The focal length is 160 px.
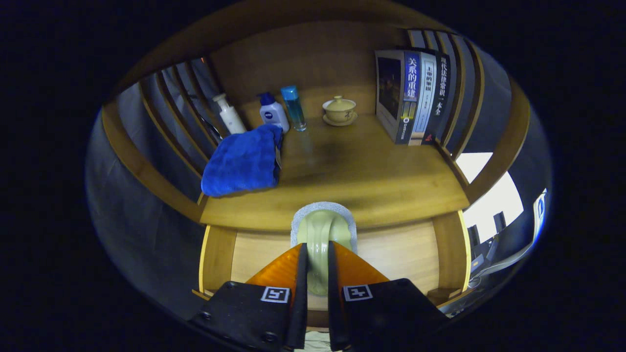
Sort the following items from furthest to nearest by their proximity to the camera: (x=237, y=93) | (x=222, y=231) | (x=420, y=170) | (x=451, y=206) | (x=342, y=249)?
(x=237, y=93), (x=222, y=231), (x=420, y=170), (x=451, y=206), (x=342, y=249)

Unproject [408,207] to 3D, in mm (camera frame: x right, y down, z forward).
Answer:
(146, 46, 226)

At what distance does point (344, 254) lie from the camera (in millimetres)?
117

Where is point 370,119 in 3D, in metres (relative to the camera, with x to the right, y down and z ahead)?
(0.150, -0.208, 0.408)

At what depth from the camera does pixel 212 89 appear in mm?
280

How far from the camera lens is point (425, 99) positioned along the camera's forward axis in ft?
0.683

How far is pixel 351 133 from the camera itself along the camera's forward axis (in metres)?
0.373

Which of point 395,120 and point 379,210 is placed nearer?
point 379,210

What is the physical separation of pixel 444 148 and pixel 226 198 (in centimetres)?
48.6

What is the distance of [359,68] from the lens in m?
0.296

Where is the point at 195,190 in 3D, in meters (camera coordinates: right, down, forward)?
(-0.278, 0.022, 0.288)

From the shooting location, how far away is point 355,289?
62 millimetres

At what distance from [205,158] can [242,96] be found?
231 mm

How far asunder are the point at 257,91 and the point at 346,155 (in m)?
0.321

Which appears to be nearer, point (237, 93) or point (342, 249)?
point (342, 249)

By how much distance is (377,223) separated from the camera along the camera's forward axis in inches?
8.68

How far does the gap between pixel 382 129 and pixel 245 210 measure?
383mm

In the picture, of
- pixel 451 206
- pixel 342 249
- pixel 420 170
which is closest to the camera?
pixel 342 249

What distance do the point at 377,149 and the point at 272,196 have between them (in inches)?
9.49

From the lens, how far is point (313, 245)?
138 millimetres

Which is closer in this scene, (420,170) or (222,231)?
(420,170)

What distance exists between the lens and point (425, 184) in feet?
0.805

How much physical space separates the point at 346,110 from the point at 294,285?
37.6cm
